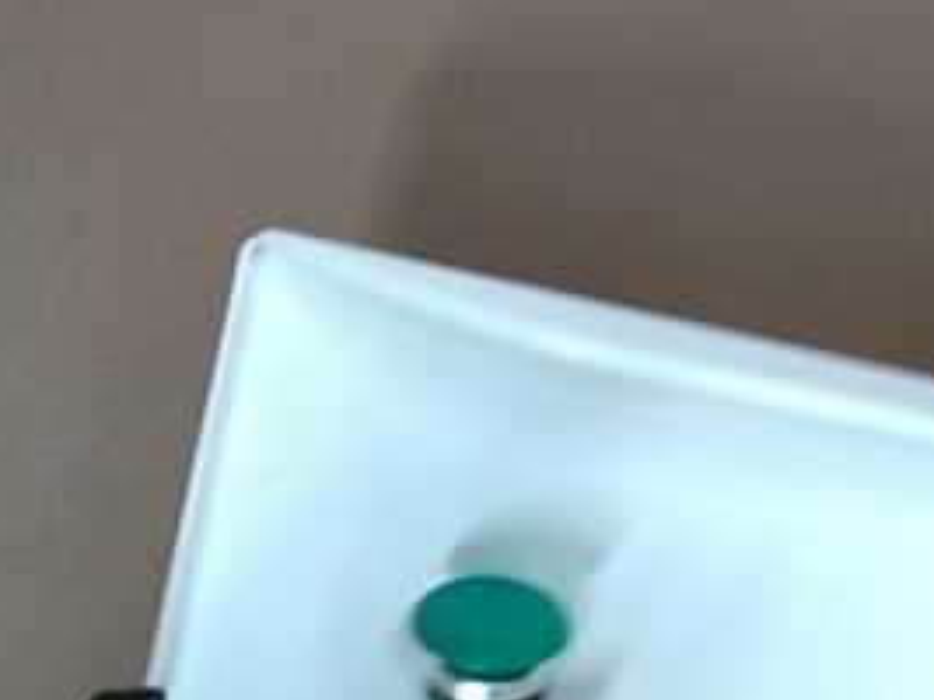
The green-capped button width?
[1] 9.7cm
[2] 6.0cm
[3] 3.7cm
3
What's the depth of the green-capped button in this frame?
[1] 60.5cm
[2] 32.7cm
2
